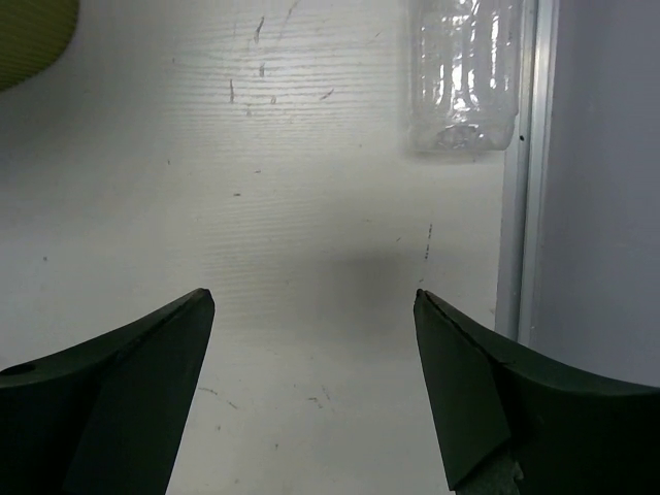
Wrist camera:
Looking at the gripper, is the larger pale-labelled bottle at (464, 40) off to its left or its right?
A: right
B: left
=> A
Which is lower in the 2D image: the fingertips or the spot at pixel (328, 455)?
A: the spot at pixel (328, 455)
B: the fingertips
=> A
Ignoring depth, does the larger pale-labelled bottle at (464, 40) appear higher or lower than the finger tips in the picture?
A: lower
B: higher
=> B
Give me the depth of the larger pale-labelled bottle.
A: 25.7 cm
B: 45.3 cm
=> A
